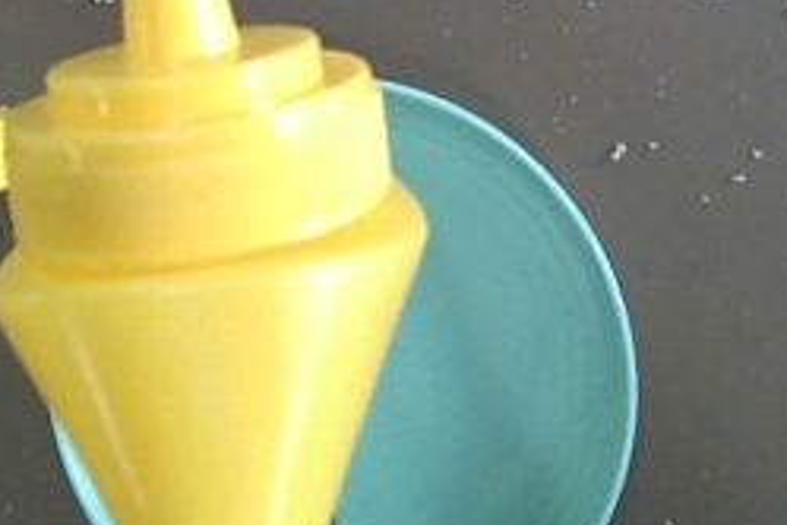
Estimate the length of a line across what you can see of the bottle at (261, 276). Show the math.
Physical size ≈ 4.1 cm
Opposite edges: (29, 371), (421, 212)
Apparent size = √((421 − 29)² + (371 − 212)²) = 423 px
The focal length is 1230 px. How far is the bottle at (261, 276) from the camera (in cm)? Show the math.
Distance = focal length × physical size / apparent size = 1230 × 4.1 / 423 = 11.9 cm
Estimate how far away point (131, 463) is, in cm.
11.1
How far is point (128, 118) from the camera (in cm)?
11.6
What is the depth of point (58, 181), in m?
0.12
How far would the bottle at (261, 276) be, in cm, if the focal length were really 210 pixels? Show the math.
Distance = focal length × physical size / apparent size = 210 × 4.1 / 423 = 2.0 cm
